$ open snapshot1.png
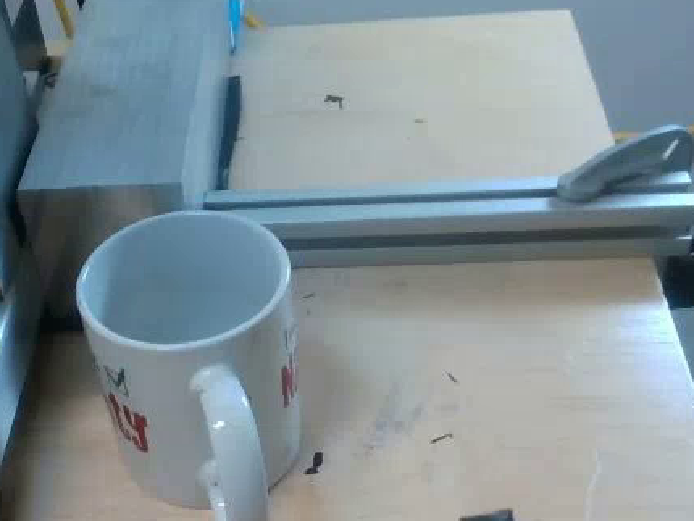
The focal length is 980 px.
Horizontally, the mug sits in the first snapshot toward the left.
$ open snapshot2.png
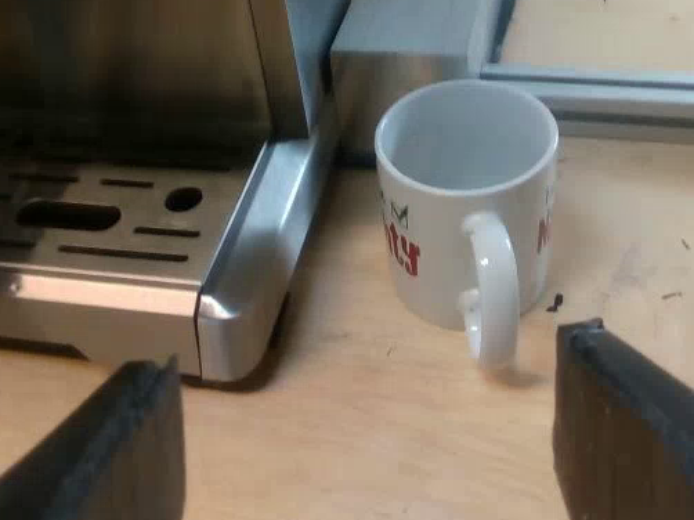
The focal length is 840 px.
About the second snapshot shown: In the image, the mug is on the right.
